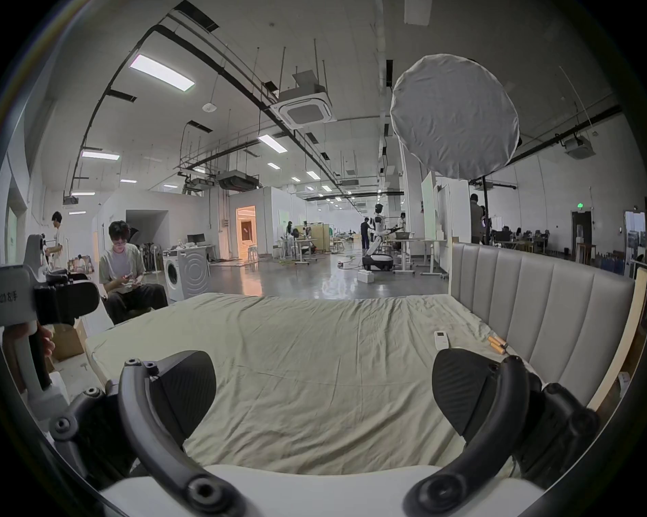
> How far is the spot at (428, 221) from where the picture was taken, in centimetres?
391.9
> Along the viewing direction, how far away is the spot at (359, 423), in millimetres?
339
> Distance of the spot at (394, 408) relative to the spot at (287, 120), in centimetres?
422.0
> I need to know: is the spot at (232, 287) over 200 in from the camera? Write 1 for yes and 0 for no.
0
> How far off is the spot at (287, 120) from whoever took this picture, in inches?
122.7
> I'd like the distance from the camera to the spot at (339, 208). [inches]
280.7
